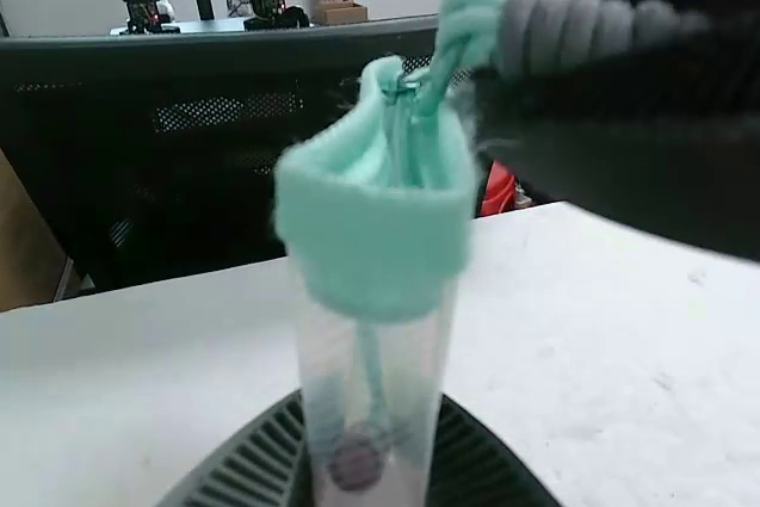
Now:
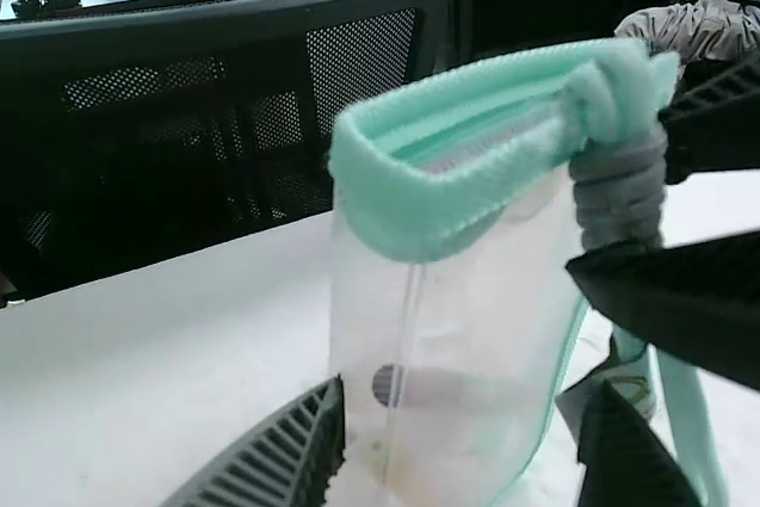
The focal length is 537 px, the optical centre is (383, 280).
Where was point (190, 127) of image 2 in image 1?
[261, 153]
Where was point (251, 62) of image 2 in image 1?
[323, 99]
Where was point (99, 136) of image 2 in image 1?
[181, 155]
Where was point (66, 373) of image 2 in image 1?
[127, 363]
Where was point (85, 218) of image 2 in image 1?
[156, 230]
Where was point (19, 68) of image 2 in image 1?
[122, 87]
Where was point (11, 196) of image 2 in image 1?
[95, 203]
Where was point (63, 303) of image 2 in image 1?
[130, 302]
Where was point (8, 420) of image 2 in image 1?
[71, 399]
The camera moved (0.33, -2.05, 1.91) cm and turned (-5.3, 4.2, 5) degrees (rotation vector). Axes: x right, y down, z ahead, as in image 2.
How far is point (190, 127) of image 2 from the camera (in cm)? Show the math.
In image 1: (261, 153)
Lens distortion: small
Corrected for the turn = (261, 153) rotated by (5.3, -4.2, -5) degrees = (202, 110)
Parallax in y = 110 - 127 = -17 px
Pixels from centre = 110 - 280 = -170 px
Depth = (focal length * move down - pixels from centre * move ahead) / parallax = (537 * (-2.05) - (-170) * 1.91) / (-17) = (-1100.85 - (-324.7)) / (-17) = -776.15 / (-17) = 45.7 cm
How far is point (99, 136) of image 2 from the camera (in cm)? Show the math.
In image 1: (181, 155)
Lens distortion: small
Corrected for the turn = (181, 155) rotated by (5.3, -4.2, -5) degrees = (116, 118)
Parallax in y = 118 - 136 = -18 px
Pixels from centre = 118 - 280 = -162 px
Depth = (focal length * move down - pixels from centre * move ahead) / parallax = (537 * (-2.05) - (-162) * 1.91) / (-18) = (-1100.85 - (-309.42)) / (-18) = -791.43 / (-18) = 44.0 cm
